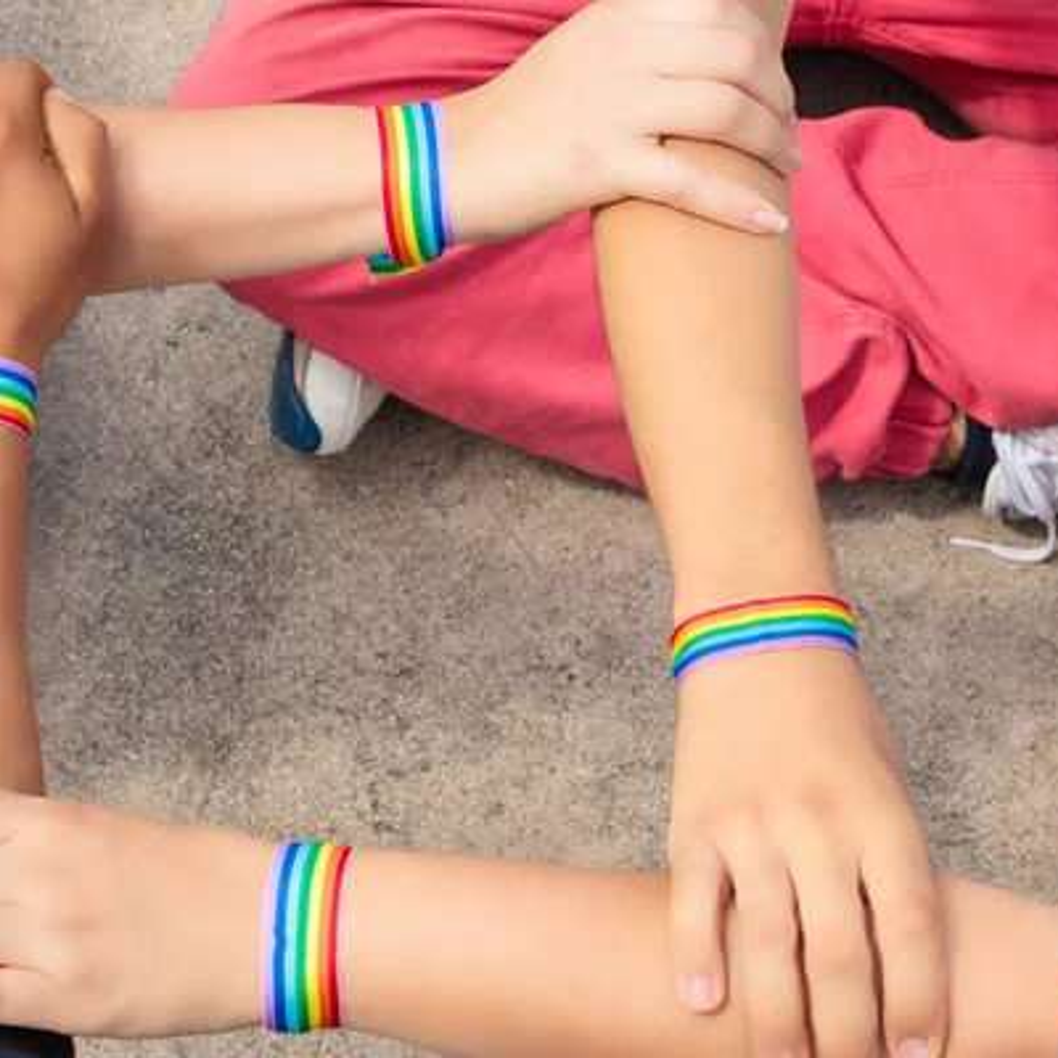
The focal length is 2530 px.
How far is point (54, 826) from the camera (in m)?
0.789
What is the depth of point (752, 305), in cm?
87.8
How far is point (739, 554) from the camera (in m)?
0.825
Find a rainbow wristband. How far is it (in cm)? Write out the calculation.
Location: (302, 937)
Endpoints: (297, 1030), (308, 845)
Apparent size = √((308 - 297)² + (1030 - 845)²) = 185 px
Actual size ≈ 5.8 cm
Distance from the camera = focal length · actual size / apparent size = 2530 · 5.8 / 185 = 79.3 cm
